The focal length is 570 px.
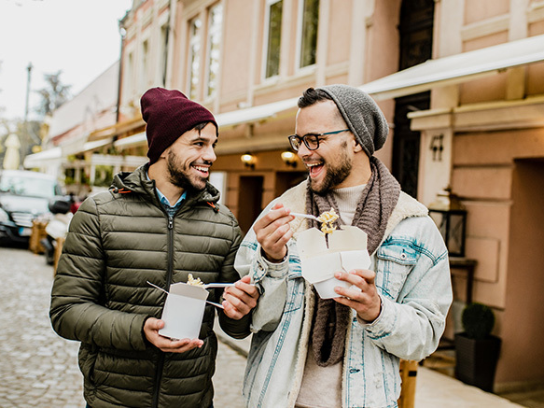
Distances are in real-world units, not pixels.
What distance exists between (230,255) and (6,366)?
13.2 feet

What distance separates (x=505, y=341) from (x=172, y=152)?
4912mm

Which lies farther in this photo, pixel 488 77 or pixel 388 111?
pixel 388 111

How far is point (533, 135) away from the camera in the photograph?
564 centimetres

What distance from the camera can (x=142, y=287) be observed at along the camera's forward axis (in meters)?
2.17

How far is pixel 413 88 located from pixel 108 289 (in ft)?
12.1

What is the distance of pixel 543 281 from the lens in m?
6.25

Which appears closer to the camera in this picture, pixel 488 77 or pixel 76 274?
pixel 76 274

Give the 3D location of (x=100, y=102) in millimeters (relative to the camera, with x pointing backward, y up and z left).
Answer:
(-29102, 5243, 8851)

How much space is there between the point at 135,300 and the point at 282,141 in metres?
7.80

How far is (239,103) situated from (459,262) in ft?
23.3

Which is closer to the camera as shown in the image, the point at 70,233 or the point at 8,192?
the point at 70,233

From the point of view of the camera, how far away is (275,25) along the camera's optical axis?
11.3 meters

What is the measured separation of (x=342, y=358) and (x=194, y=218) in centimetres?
81

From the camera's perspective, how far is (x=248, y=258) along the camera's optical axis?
210 cm

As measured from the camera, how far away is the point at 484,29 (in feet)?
20.6

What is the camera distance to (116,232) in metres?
2.16

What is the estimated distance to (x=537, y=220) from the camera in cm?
616

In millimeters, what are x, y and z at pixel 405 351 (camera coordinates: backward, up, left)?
(-1809, -472, -427)

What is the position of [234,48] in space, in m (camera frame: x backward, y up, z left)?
(-12.64, 3.49, 0.84)

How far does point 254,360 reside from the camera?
2.06 m

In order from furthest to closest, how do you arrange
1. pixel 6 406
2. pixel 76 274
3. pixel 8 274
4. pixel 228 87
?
pixel 228 87 > pixel 8 274 > pixel 6 406 > pixel 76 274

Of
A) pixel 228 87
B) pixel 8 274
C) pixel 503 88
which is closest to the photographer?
pixel 503 88
